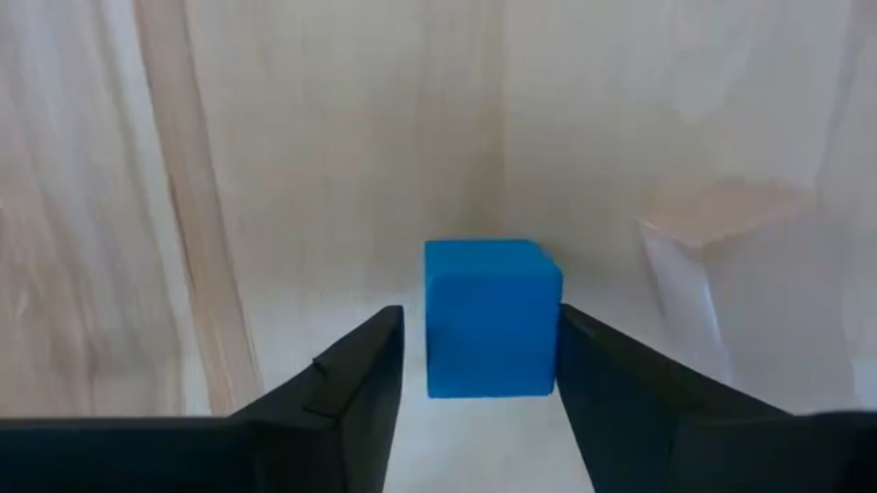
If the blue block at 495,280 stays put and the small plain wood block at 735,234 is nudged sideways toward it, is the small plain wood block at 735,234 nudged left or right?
left
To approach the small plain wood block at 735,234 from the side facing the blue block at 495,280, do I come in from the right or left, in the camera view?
left
